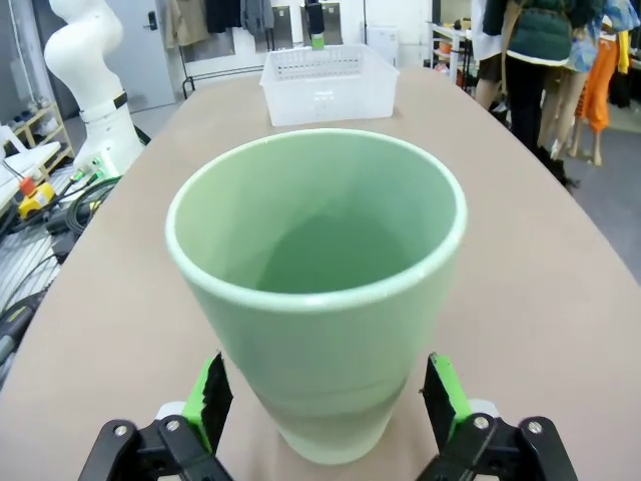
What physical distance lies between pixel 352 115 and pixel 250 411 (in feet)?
1.498

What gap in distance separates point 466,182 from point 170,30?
367.4 centimetres

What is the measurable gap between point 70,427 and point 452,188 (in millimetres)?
284

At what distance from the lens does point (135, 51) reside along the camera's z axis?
295.4 cm

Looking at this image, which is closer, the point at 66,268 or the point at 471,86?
the point at 66,268

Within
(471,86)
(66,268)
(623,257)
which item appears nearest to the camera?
(66,268)

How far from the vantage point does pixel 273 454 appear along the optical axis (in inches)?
7.65

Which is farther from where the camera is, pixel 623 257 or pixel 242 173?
pixel 623 257

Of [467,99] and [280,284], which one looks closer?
[280,284]

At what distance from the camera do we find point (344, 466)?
0.610 feet

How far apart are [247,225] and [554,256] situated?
297mm

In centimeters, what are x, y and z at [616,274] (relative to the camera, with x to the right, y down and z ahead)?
(28.6, 2.0, 27.2)

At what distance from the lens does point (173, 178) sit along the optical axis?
446 mm

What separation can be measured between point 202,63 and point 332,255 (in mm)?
4054

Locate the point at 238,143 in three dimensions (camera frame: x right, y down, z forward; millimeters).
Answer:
(-121, -159, 505)

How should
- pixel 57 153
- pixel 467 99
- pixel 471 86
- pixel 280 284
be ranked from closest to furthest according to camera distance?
pixel 280 284 → pixel 467 99 → pixel 471 86 → pixel 57 153

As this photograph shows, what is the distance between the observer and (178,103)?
341.1cm

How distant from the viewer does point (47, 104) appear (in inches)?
91.96

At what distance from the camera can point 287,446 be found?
7.76 inches

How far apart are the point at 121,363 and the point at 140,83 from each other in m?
3.913

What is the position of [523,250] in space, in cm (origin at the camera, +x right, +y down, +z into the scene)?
(18.8, -0.3, 30.7)

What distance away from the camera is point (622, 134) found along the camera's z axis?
2480 millimetres

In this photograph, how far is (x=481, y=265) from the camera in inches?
11.69
